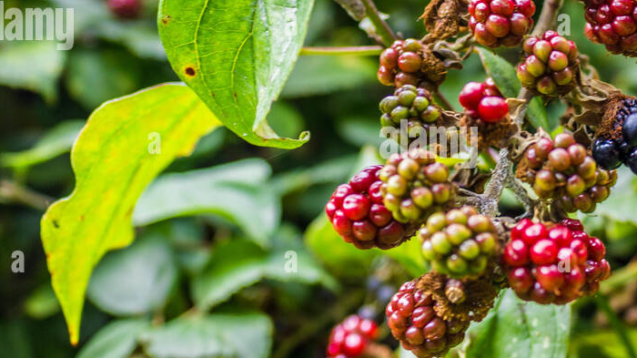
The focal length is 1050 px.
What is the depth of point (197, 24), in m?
0.16
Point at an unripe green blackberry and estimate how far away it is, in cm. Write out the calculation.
Pixel: (565, 173)
Edge pixels: (524, 150), (607, 197)
Span in the image = √((607 − 524)² + (197 − 150)²) = 95 px
True span ≈ 1.4 cm
Distance = focal length × true span / span in the image = 1050 × 1.4 / 95 = 15.5 cm
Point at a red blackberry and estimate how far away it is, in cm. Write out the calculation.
Pixel: (553, 262)
Edge pixels: (503, 256), (609, 267)
Span in the image = √((609 − 503)² + (267 − 256)²) = 107 px
True span ≈ 1.5 cm
Distance = focal length × true span / span in the image = 1050 × 1.5 / 107 = 14.7 cm
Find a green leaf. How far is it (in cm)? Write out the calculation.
Pixel: (110, 162)
Edge pixels: (56, 295), (175, 85)
Span in the image = √((175 − 56)² + (295 − 85)²) = 241 px
True span ≈ 4.4 cm
Distance = focal length × true span / span in the image = 1050 × 4.4 / 241 = 19.2 cm
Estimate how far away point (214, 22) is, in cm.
16.4
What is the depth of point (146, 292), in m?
0.26
